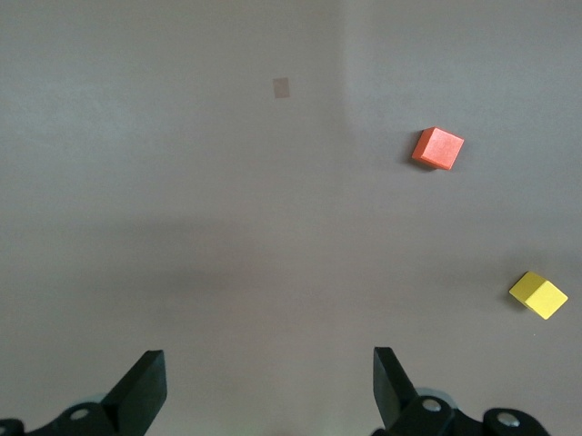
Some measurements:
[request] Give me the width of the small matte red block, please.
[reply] 5.8 cm
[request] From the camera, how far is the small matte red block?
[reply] I'd say 51.9 cm.
